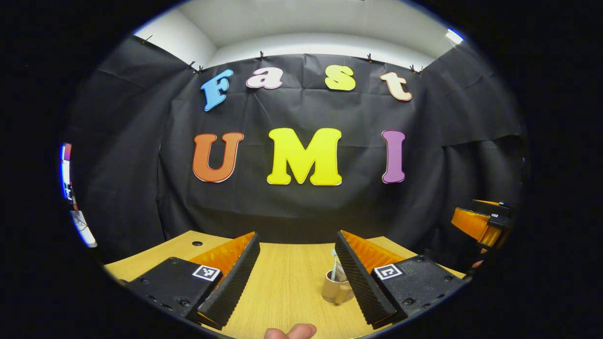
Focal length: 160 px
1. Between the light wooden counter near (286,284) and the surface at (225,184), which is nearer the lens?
The light wooden counter near (286,284)
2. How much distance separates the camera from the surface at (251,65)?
49.0 centimetres
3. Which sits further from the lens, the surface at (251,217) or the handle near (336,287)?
The surface at (251,217)
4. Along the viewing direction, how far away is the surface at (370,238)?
45.8 centimetres
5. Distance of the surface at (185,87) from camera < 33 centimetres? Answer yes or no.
No
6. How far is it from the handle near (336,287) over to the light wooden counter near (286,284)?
10.7 centimetres
